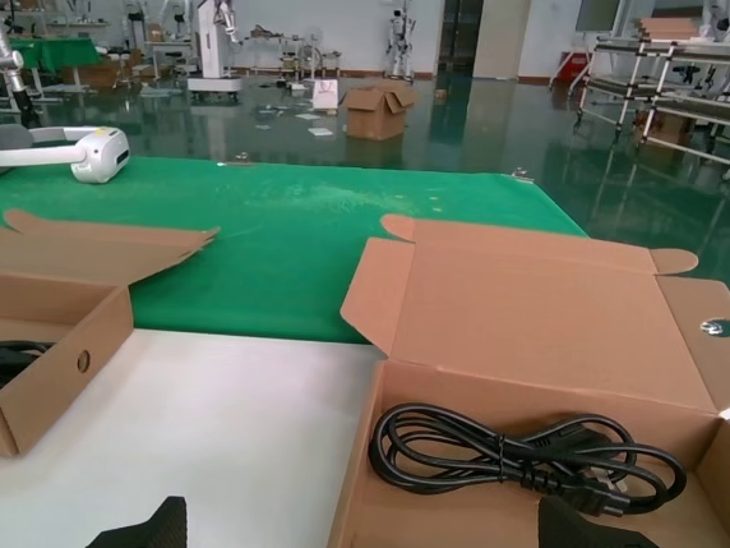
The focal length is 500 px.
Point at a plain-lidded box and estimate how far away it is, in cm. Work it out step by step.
Position in the image: (377, 107)
Endpoints: (376, 83), (386, 138)
Size in the image = √((386 - 376)² + (138 - 83)²) = 56 px
Real size ≈ 49.3 cm
Distance from the camera = focal length · real size / size in the image = 500 · 49.3 / 56 = 440.2 cm
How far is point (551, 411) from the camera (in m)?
0.358
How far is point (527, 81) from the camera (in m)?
6.808
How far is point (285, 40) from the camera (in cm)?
674.5
